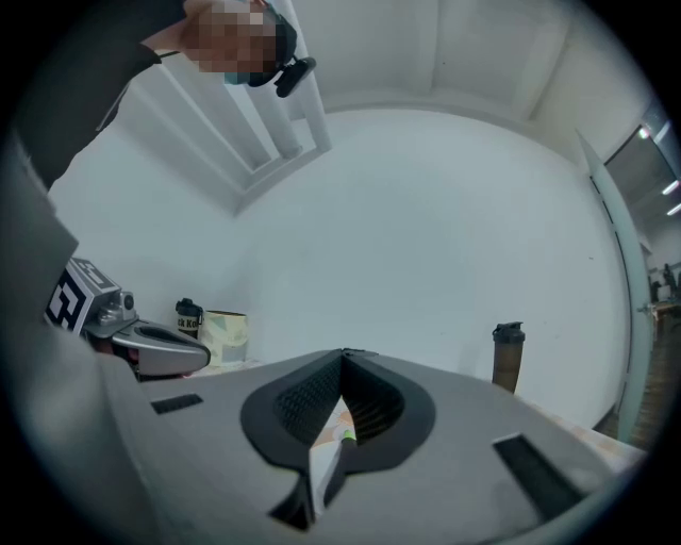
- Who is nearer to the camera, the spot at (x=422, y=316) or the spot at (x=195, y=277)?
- The spot at (x=422, y=316), it seems.
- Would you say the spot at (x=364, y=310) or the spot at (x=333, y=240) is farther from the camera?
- The spot at (x=333, y=240) is deeper.
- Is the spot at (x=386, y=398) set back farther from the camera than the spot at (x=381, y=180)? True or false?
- false
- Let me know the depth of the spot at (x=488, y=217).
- Roughly 21.8 inches from the viewpoint.
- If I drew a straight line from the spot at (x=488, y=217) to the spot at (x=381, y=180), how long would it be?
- Somewhere around 20.6 inches.
